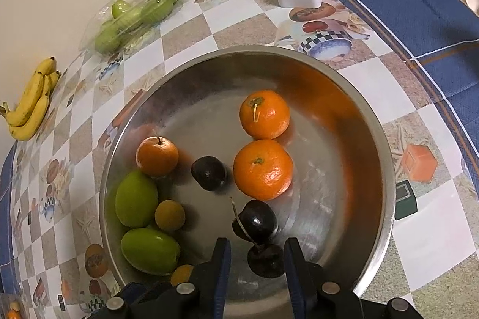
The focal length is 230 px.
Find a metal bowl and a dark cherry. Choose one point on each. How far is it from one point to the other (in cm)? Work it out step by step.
Metal bowl: pixel (337, 206), depth ~ 15.5 cm
Dark cherry: pixel (208, 172), depth ~ 16.7 cm
Gap across the image ~ 9.4 cm
Depth gap = 16.7 - 15.5 = 1.2 cm
Straight-line distance = sqrt(gap across the image**2 + depth gap**2) = sqrt(9.4**2 + 1.2**2) = 9.5 cm
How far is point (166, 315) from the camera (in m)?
0.06
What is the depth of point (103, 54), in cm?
30.5
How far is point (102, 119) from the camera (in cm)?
25.3
